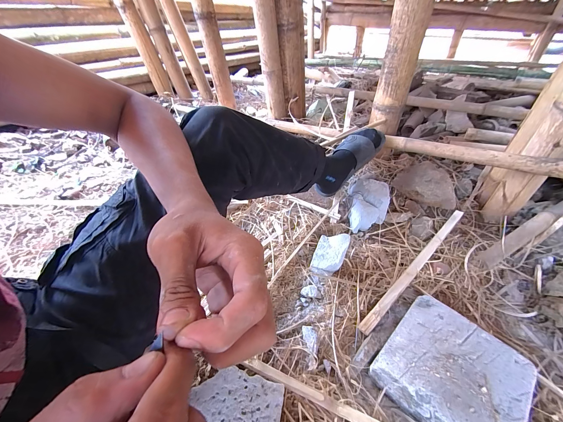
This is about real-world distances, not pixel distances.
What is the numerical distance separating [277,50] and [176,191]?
0.94m

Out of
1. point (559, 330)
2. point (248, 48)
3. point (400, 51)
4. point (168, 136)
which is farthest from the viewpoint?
point (248, 48)

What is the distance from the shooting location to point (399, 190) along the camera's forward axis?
0.82 m

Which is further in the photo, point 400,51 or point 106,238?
point 400,51

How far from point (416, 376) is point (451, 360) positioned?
0.248 feet

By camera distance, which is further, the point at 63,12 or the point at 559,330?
the point at 63,12

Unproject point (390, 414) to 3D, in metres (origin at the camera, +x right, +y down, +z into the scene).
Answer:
(0.198, 0.370, 0.437)

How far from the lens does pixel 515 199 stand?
72.2cm

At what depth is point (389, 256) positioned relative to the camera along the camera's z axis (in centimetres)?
66.6

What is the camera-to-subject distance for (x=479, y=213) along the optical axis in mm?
794

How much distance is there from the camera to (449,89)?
1592mm

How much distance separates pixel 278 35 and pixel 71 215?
966mm

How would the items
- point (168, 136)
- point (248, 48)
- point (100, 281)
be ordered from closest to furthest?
1. point (168, 136)
2. point (100, 281)
3. point (248, 48)

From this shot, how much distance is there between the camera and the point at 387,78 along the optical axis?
0.79 m

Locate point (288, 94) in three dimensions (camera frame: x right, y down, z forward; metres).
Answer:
(0.030, -0.518, 1.073)

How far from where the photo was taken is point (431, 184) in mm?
784

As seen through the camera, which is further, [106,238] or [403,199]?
[403,199]

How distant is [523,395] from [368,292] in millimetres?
287

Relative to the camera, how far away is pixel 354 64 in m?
2.30

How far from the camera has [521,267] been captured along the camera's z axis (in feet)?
2.21

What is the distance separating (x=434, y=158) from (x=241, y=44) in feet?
6.65

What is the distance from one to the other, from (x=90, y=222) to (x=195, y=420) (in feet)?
1.17

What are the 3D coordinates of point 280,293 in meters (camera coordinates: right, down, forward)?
(-0.002, 0.203, 0.591)
